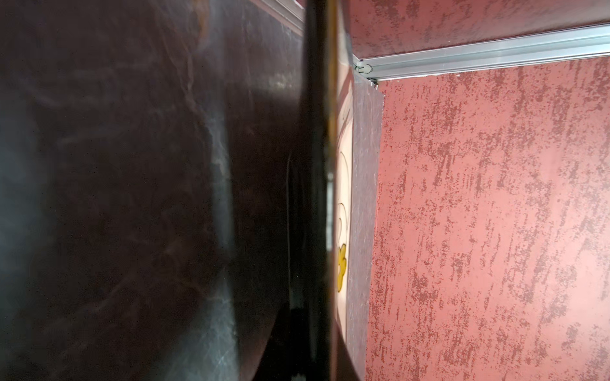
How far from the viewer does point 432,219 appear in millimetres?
453

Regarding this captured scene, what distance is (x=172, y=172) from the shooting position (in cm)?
7.6

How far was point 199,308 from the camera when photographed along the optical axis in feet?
0.295

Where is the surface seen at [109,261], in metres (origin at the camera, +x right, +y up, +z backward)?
(-0.056, -0.019, -0.063)

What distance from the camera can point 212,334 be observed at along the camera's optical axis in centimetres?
9.7

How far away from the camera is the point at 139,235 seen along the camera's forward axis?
69mm

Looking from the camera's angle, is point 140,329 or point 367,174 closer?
point 140,329

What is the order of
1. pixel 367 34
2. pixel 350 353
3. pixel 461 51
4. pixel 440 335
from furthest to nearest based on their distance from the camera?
1. pixel 440 335
2. pixel 350 353
3. pixel 461 51
4. pixel 367 34

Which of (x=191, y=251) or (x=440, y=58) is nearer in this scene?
(x=191, y=251)

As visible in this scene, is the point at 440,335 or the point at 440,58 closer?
the point at 440,58

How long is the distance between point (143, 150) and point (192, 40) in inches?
1.59

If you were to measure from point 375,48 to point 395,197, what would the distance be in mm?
274

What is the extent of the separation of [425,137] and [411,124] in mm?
35

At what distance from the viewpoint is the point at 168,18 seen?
0.070 metres

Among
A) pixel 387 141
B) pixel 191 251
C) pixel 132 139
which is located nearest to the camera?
pixel 132 139

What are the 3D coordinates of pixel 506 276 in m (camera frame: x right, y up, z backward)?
(0.379, -0.151, -0.414)

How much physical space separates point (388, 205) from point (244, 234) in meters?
0.438

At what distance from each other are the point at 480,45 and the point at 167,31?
44.3 centimetres

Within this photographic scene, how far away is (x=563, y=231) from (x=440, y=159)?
0.700 feet

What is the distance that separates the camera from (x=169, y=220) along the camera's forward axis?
0.251 ft

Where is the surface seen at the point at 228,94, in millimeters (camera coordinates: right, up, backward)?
(-32, 38, -93)

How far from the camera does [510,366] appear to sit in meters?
0.443

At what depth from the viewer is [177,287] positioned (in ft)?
0.266
